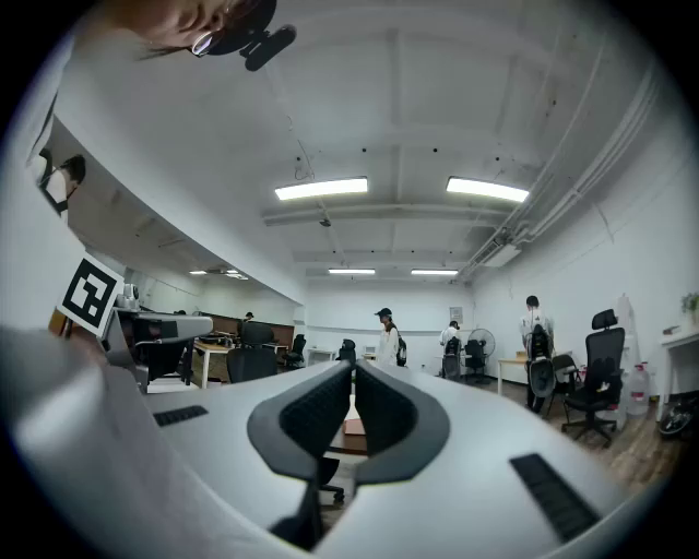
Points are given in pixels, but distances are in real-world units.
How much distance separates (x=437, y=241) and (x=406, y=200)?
4.834 ft

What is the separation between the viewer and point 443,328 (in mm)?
4659

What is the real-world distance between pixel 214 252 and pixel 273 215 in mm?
1456

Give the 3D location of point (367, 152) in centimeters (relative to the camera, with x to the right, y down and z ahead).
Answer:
(21.0, -187.5, 205.7)

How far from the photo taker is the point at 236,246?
8.552ft

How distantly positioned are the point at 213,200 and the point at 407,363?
596.9 centimetres

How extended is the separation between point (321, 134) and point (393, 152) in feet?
3.45

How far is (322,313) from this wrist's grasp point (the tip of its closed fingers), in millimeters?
5515

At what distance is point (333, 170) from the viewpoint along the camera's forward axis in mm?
2374

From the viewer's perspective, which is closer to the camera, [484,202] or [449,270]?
[484,202]

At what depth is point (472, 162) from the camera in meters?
1.89

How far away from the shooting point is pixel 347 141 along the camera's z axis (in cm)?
191.2

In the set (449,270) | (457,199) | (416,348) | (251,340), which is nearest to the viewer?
(251,340)

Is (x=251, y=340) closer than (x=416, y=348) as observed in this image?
Yes

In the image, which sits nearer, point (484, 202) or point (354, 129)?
point (354, 129)

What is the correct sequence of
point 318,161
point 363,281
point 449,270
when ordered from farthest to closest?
point 363,281 > point 449,270 > point 318,161

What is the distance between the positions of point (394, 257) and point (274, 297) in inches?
175.73

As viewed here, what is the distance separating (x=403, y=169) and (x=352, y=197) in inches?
40.76

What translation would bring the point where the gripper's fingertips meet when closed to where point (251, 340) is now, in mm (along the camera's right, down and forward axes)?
(-624, 320, 794)

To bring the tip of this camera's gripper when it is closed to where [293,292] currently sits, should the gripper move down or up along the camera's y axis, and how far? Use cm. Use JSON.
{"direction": "down", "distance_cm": 30.0}

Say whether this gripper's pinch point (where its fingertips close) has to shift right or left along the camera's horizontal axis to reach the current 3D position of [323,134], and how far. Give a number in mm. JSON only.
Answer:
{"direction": "left", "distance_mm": 395}

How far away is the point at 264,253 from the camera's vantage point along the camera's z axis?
3459 millimetres

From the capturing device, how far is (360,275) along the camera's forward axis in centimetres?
528.5

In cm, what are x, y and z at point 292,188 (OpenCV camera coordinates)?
(-75.4, -113.9, 182.0)

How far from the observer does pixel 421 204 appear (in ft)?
8.74

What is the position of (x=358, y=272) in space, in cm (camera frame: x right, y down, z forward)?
(14.4, -19.9, 417.1)

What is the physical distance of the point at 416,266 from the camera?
4.53 meters
